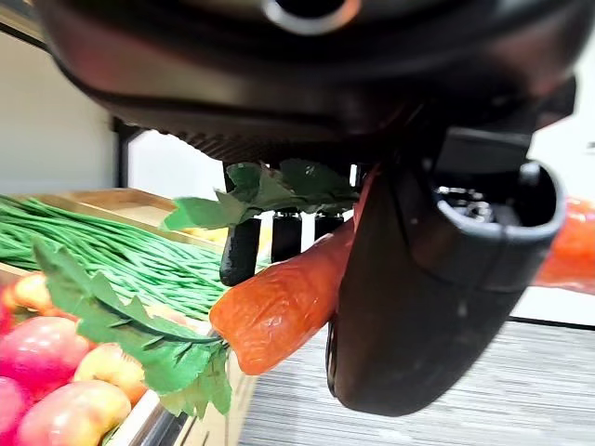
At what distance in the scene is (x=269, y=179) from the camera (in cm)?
10.8

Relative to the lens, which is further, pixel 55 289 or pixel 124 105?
pixel 55 289

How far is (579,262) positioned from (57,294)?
183 mm

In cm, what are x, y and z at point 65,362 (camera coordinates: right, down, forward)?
(-23.2, 12.1, 26.8)

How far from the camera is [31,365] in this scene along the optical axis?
25.4 cm

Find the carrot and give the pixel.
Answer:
(281, 308)

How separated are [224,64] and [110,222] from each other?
2.344 feet

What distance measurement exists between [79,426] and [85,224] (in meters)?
0.516

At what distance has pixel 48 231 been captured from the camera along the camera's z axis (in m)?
0.517

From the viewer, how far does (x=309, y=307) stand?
8.6 cm

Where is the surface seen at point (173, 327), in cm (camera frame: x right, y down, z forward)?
(-5.4, 3.7, 11.3)

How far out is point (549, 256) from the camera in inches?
3.66

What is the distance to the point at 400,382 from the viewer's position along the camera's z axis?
74 mm

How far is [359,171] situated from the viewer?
90 millimetres

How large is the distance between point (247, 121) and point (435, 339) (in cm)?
6.3

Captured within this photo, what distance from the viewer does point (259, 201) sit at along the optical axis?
0.368ft

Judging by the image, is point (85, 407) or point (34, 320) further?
point (34, 320)

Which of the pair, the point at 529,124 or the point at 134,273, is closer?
the point at 529,124
